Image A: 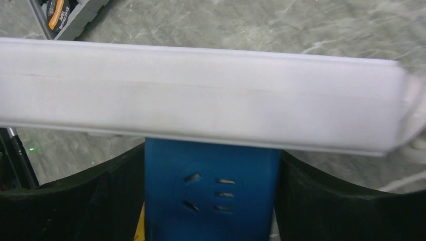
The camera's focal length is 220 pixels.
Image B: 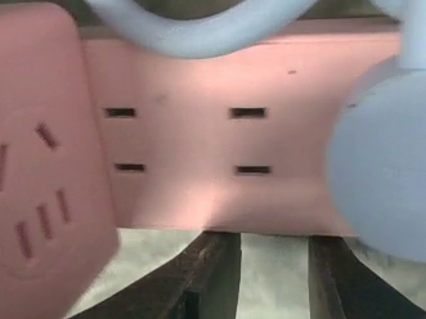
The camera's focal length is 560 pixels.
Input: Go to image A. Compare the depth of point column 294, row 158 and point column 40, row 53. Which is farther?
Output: Point column 294, row 158 is the more distant one.
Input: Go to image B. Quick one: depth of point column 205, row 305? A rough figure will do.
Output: Depth: 10 centimetres.
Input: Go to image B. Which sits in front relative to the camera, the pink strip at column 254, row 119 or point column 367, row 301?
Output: Point column 367, row 301 is the nearer one.
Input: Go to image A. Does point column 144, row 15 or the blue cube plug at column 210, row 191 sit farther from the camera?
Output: Point column 144, row 15 is the more distant one.
